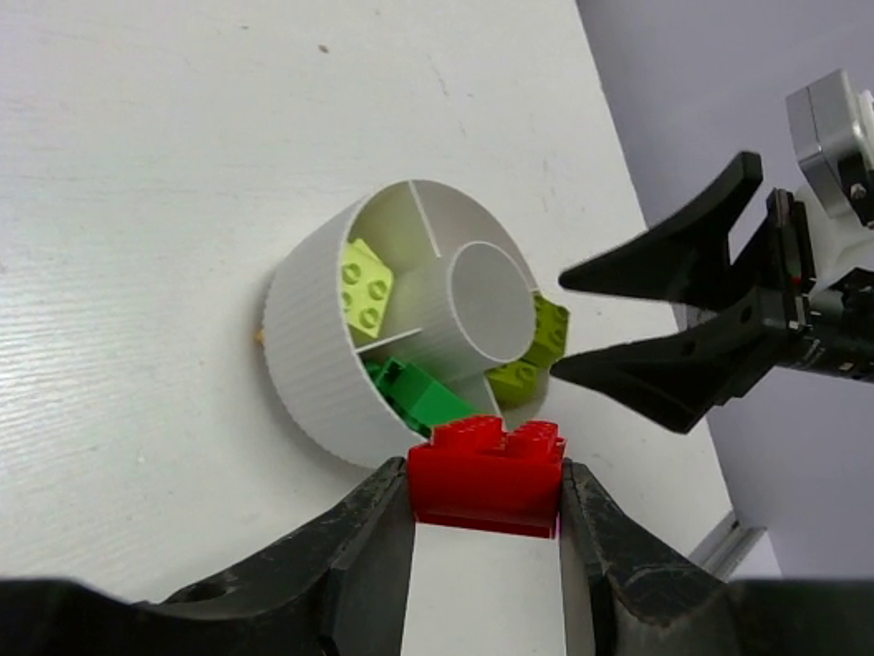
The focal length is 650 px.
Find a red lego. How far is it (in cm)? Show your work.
Location: (480, 476)
Edges: (407, 464), (560, 481)
Span in the image = √((560 − 407)² + (481 − 464)²) = 154 px
Physical span ≈ 3.2 cm
Depth = focal length × physical span ÷ span in the image = 650 × 3.2 ÷ 154 = 13.5 cm
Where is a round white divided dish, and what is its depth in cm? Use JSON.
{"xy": [315, 360], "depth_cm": 30.1}
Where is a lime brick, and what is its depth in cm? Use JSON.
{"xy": [366, 277], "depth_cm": 32.0}
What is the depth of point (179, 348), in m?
0.321
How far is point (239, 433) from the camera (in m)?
0.335
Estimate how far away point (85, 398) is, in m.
0.286
